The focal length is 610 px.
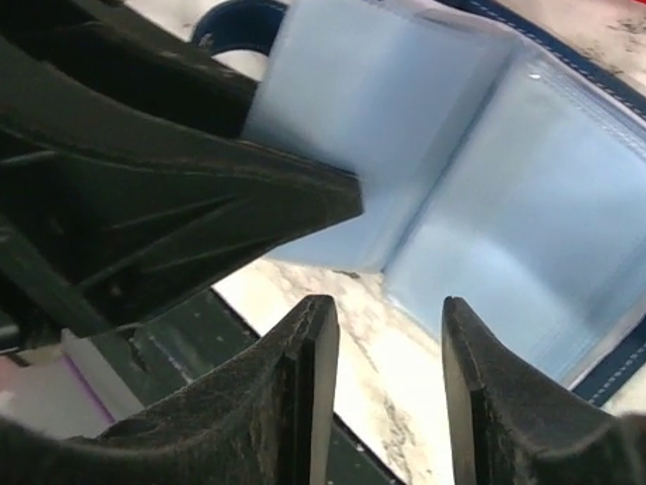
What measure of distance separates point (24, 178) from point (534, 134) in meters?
0.124

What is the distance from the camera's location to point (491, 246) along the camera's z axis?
179 mm

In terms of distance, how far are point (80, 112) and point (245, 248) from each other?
0.061 meters

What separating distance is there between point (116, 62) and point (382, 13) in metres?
0.069

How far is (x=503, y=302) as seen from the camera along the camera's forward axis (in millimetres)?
183

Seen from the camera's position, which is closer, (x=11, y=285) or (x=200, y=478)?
(x=200, y=478)

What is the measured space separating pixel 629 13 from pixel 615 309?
78 mm

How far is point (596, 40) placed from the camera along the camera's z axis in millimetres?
151

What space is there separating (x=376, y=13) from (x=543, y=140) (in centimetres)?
5.6

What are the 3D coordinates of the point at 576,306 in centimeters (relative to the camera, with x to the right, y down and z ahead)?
(7.3, 1.9, 16.8)

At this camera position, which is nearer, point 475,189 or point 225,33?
point 475,189

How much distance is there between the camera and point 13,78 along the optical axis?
0.122 meters

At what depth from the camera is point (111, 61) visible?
0.162 m

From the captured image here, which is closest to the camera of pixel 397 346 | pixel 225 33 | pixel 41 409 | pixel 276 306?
pixel 225 33

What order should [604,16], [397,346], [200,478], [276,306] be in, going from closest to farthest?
[200,478], [604,16], [397,346], [276,306]

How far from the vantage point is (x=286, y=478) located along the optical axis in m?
0.103

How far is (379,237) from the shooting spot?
20.2 cm

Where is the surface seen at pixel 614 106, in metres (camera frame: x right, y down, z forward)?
(0.075, -0.035, 0.147)

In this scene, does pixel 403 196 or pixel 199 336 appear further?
pixel 199 336

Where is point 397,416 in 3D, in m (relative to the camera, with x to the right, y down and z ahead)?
(0.031, 0.072, 0.251)

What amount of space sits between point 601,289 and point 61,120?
13.8cm

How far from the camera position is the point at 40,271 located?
150 millimetres

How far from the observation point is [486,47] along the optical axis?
6.10 inches
